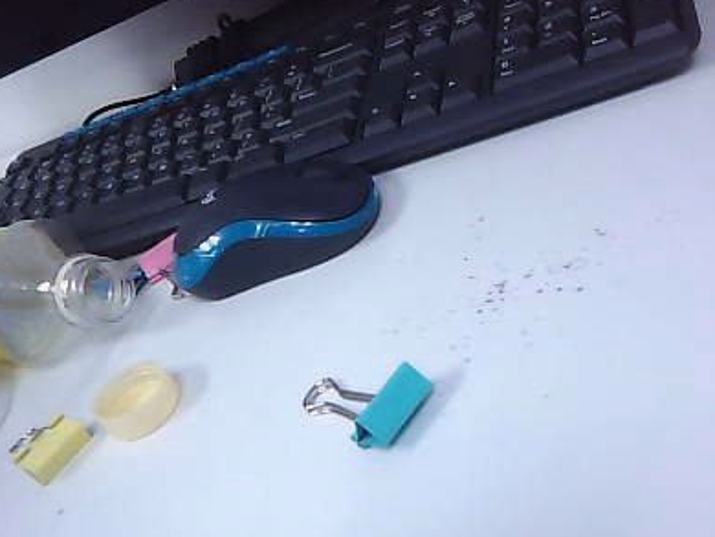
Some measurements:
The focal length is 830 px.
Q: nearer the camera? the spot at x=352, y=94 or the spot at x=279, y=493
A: spot at x=279, y=493
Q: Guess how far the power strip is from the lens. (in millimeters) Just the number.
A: Not in this picture.
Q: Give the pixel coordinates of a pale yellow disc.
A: x=140, y=398
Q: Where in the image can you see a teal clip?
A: x=387, y=405
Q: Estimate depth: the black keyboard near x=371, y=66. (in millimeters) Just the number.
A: 433
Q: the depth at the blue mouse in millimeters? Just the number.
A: 343
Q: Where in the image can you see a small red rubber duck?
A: Small red rubber duck not visible.
